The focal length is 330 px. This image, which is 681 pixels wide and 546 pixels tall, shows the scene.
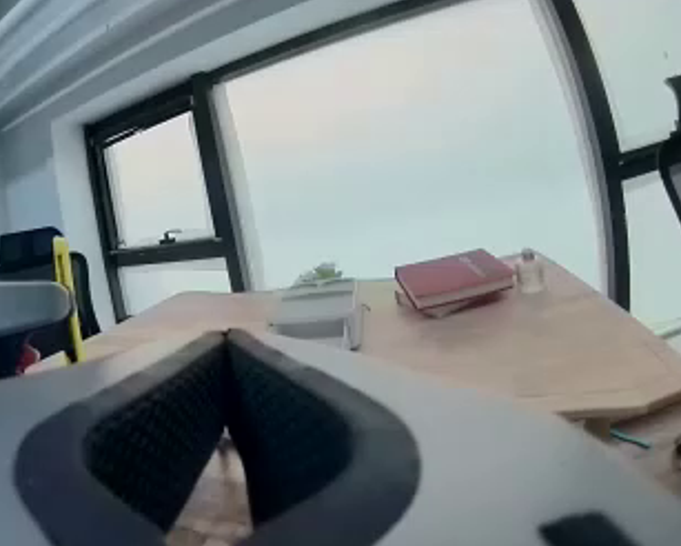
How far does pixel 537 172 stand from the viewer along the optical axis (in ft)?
4.332

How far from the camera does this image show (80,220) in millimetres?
1522

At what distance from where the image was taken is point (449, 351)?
2.220ft

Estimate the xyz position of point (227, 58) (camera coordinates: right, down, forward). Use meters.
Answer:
(-0.469, -0.956, 1.235)

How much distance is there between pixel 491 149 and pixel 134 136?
1800mm

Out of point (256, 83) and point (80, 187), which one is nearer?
point (256, 83)

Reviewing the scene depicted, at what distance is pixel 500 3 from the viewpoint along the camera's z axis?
1131mm

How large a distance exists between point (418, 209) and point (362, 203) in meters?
0.234

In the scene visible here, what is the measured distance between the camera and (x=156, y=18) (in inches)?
39.44

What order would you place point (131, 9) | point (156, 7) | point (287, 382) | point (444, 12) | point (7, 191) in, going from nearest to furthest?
1. point (287, 382)
2. point (131, 9)
3. point (156, 7)
4. point (444, 12)
5. point (7, 191)

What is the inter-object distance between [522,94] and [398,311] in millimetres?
1044

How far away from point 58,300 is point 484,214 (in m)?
1.483

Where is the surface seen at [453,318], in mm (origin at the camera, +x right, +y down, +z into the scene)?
(253, 105, 801)

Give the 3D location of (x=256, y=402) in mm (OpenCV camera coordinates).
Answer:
(-23, 39, 98)

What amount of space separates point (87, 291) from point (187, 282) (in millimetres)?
529

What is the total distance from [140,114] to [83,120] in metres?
0.406

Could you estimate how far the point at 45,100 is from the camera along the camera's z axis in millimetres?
1214

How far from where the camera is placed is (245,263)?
5.100 feet

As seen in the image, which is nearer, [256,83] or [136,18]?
[136,18]

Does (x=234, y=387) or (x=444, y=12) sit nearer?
(x=234, y=387)

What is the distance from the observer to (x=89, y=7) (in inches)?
28.87

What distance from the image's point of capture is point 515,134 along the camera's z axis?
4.235 ft

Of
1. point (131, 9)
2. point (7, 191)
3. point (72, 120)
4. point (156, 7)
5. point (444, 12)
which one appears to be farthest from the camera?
point (7, 191)
